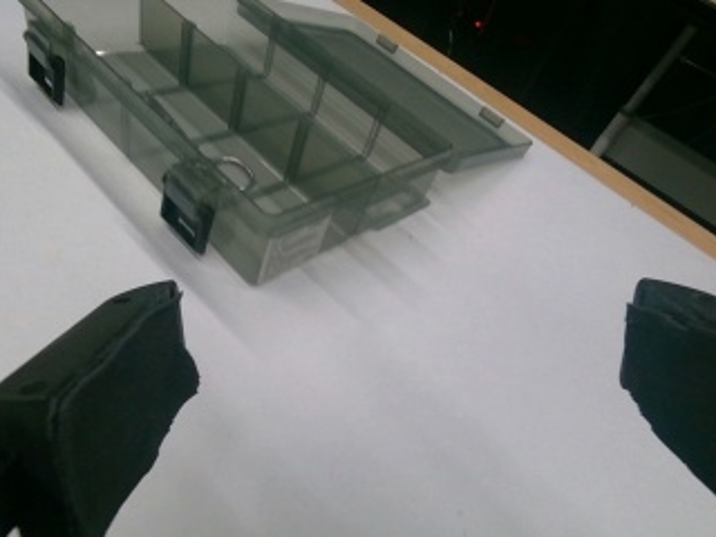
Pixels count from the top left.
1. Work out how far pixel <361, 171> is from the camera's viewpoint. Answer in mm.
approximately 224 mm
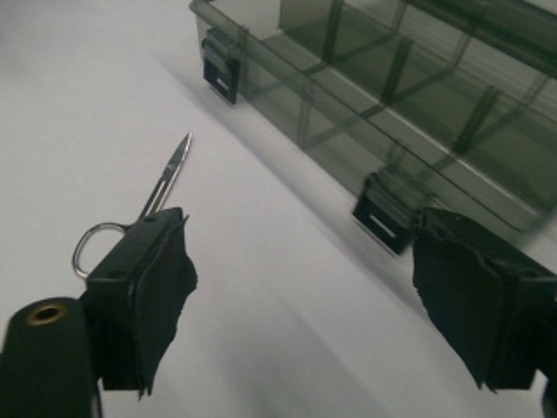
2. Work out how far pixel <0, 190> is from the camera's viewpoint. Answer in mm.
approximately 163 mm
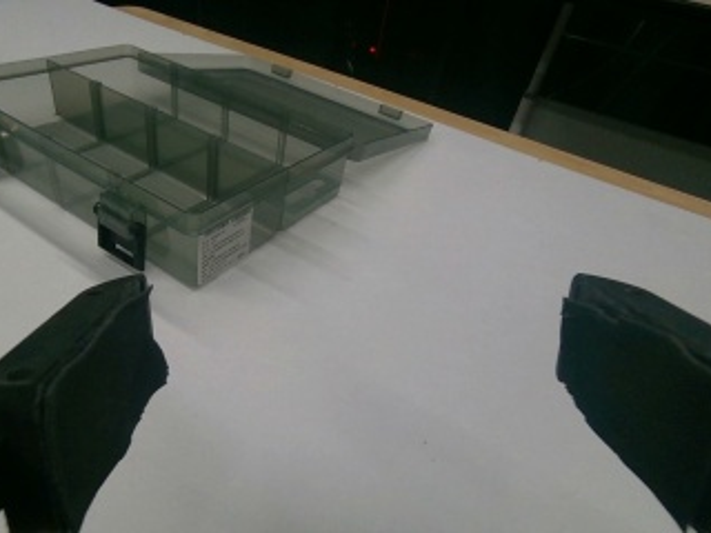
3. Work out how far pixel <672, 209> is from the camera's viewpoint. Answer in mm.
approximately 393 mm
